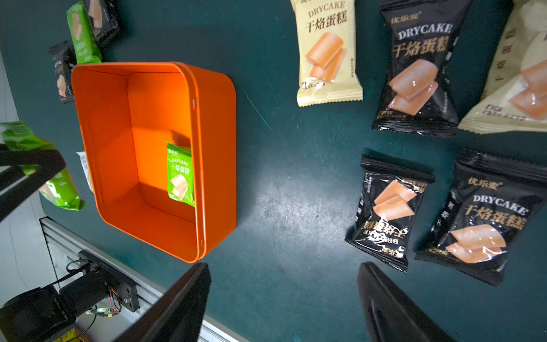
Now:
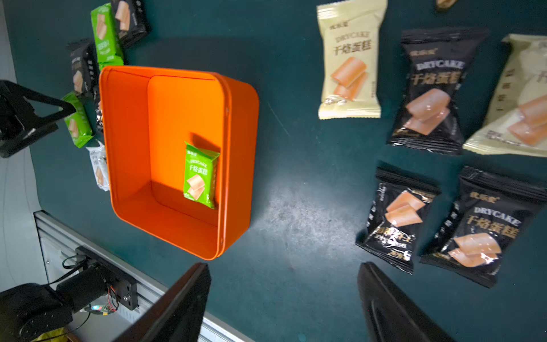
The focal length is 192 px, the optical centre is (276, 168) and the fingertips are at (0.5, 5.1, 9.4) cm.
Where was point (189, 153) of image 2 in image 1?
[170, 152]
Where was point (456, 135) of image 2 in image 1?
[449, 113]
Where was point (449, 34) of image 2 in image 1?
out of view
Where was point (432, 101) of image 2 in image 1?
[418, 74]
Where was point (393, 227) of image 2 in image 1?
[383, 221]
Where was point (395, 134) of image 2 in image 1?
[379, 117]
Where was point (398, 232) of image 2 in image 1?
[389, 227]
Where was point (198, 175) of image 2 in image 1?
[180, 175]
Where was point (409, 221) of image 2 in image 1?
[400, 213]
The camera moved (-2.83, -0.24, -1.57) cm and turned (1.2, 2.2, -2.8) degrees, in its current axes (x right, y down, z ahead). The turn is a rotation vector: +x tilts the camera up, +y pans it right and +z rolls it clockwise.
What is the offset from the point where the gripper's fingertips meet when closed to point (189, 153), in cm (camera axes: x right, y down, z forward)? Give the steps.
Same point in image 1: (170, 152)
Lens distortion: small
With the camera's turn undone = (170, 152) rotated by (-1.2, -2.2, 2.8) degrees = (161, 150)
Shift in x = 161 - 189 = -28 px
Pixels from centre = 161 - 276 = -115 px
Depth = (focal length · move right - pixels from centre · move ahead) / shift = (192 · (-2.83) - (-115) · (-1.57)) / (-28) = (-543.36 - 180.55) / (-28) = -723.91 / (-28) = 25.9 cm
Right of the camera = (x - centre x) · depth / focal length = (189 - 276) · 25.9 / 192 = -11.7 cm
Down from the camera = (y - centre y) · depth / focal length = (153 - 168) · 25.9 / 192 = -2.0 cm
From the fingertips = (right, down, depth) - fingertips = (-11.7, -2.0, 25.9) - (0.5, 5.1, 9.4) = (-12.2, -7.1, 16.5) cm
If I closed now, would that point be between the fingertips? no
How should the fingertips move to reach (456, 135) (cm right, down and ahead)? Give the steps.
Same point in image 1: (449, 113)
Lens distortion: small
With the camera's turn undone = (449, 113) rotated by (-1.2, -2.2, 2.8) degrees = (437, 127)
Shift in x = 437 - 456 = -19 px
Pixels from centre = 437 - 276 = 161 px
Depth = (focal length · move right - pixels from centre · move ahead) / shift = (192 · (-2.83) - 161 · (-1.57)) / (-19) = (-543.36 - (-252.77)) / (-19) = -290.59 / (-19) = 15.3 cm
Right of the camera ≈ 14.4 cm
Down from the camera ≈ -2.4 cm
From the fingertips = (right, down, depth) - fingertips = (14.4, -2.4, 15.3) - (0.5, 5.1, 9.4) = (13.9, -7.5, 5.9) cm
If I closed now, would that point be between the fingertips? no
